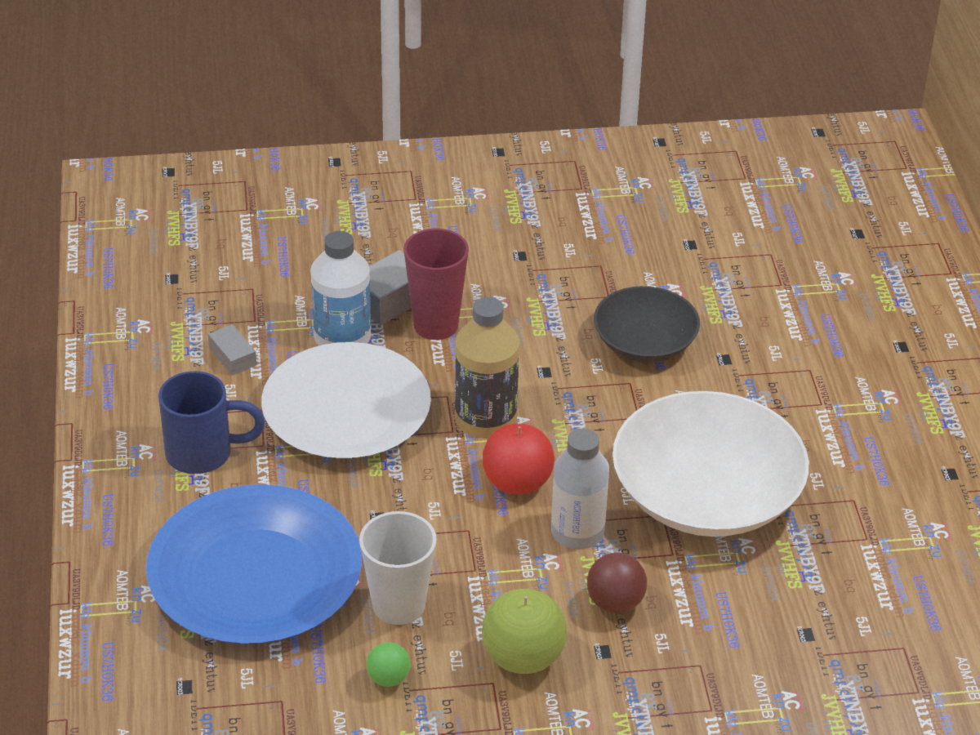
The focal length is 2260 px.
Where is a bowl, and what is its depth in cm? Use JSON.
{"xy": [710, 462], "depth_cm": 226.9}
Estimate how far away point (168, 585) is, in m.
2.12
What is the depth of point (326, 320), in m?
2.36
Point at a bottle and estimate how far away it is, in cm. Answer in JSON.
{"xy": [486, 371], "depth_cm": 223.3}
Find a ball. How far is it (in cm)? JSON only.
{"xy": [616, 582], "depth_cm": 208.6}
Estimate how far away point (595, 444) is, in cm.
211.6
